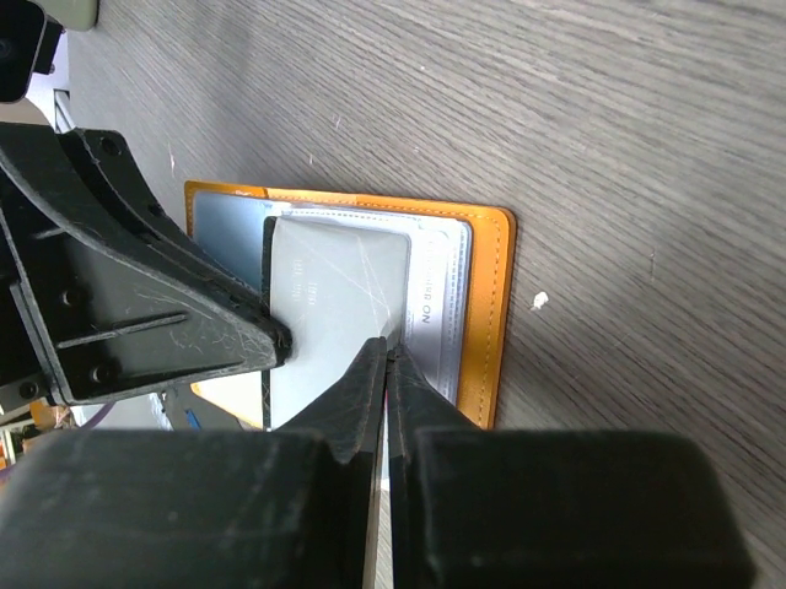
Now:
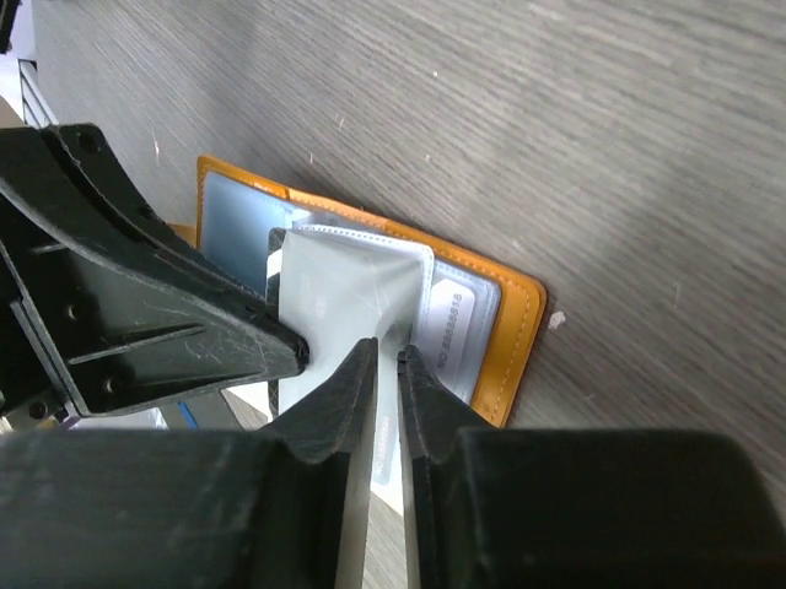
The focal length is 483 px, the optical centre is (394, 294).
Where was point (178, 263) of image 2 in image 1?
[178, 255]
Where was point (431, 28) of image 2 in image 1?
[418, 25]
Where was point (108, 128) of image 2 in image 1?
[130, 142]
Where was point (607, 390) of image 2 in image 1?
[590, 370]
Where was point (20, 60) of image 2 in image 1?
[55, 90]
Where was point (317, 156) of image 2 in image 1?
[316, 157]
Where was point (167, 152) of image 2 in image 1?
[181, 165]
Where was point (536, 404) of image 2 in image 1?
[522, 389]
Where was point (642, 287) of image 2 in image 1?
[620, 261]
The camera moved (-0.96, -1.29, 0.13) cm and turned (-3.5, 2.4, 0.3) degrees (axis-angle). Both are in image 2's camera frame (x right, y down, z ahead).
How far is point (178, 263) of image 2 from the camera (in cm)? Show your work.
Same point in image 1: (178, 255)
Lens distortion: small
Without the rotation = (178, 255) rotated by (3.5, -2.4, -0.3) degrees = (151, 225)
Shift in y = 225 − 263 = -38 px
Pixels from centre = 225 − 294 = -69 px
Depth = (focal length × move down − pixels from centre × move ahead) ÷ shift = (483 × (-1.29) − (-69) × 0.13) ÷ (-38) = (-623.07 − (-8.97)) ÷ (-38) = -614.1 ÷ (-38) = 16.2 cm
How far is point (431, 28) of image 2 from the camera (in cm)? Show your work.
Same point in image 1: (418, 25)
Lens distortion: small
Without the rotation = (418, 25) rotated by (3.5, -2.4, -0.3) degrees = (397, -15)
Shift in y = -15 − 28 = -43 px
Pixels from centre = -15 − 294 = -309 px
Depth = (focal length × move down − pixels from centre × move ahead) ÷ shift = (483 × (-1.29) − (-309) × 0.13) ÷ (-43) = (-623.07 − (-40.17)) ÷ (-43) = -582.9 ÷ (-43) = 13.6 cm
